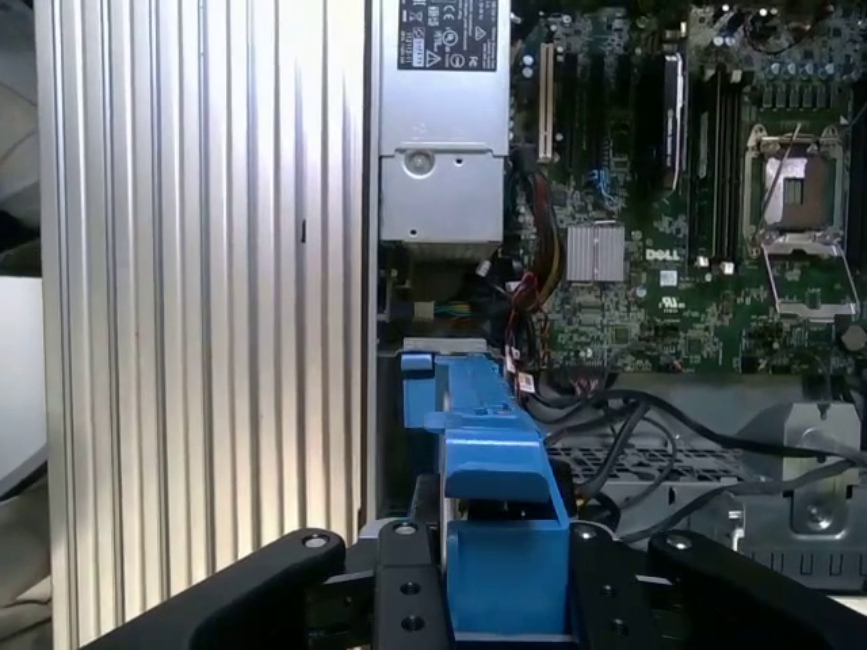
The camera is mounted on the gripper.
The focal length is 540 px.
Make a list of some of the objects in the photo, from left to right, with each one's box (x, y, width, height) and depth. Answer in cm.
black cable: [0, 463, 47, 39], 49.1 cm
silver ribbed metal panel: [37, 0, 331, 649], 43.6 cm
black cable: [507, 311, 32, 57], 36.7 cm
green computer motherboard: [512, 5, 355, 369], 39.4 cm
black cable: [530, 395, 61, 30], 42.8 cm
black cable: [534, 374, 53, 36], 41.7 cm
black cable: [545, 406, 89, 42], 42.8 cm
silver ribbed metal panel: [566, 223, 60, 60], 41.1 cm
black cable: [578, 492, 44, 39], 34.5 cm
black cable: [595, 389, 272, 77], 42.9 cm
black cable: [620, 416, 60, 95], 34.2 cm
black cable: [622, 460, 233, 84], 30.5 cm

